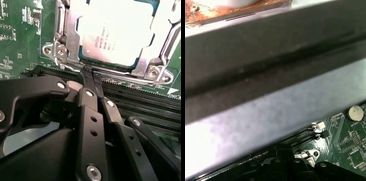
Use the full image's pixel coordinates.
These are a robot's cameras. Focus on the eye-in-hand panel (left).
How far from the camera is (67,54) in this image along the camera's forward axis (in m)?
0.145

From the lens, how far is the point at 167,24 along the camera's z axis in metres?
0.120

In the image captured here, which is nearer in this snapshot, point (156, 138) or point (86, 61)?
point (156, 138)

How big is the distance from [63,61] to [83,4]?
4.6cm

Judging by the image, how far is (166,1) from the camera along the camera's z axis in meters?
0.114

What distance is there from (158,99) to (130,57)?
4.7cm

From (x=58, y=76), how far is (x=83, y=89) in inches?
1.87

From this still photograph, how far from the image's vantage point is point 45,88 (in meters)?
0.099

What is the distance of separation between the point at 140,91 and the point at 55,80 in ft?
0.258

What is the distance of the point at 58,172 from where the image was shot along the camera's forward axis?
0.211ft

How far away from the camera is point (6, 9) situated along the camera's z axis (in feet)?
0.451

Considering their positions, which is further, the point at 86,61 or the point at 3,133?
the point at 86,61

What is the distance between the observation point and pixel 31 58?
159 mm

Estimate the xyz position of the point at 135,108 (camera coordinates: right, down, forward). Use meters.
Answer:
(0.039, 0.016, 0.168)

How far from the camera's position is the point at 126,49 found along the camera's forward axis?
13.3cm

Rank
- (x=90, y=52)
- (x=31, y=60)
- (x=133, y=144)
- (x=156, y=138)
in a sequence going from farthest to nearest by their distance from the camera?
(x=31, y=60)
(x=90, y=52)
(x=156, y=138)
(x=133, y=144)

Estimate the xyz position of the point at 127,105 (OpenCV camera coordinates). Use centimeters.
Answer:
(3.2, 1.3, 16.7)
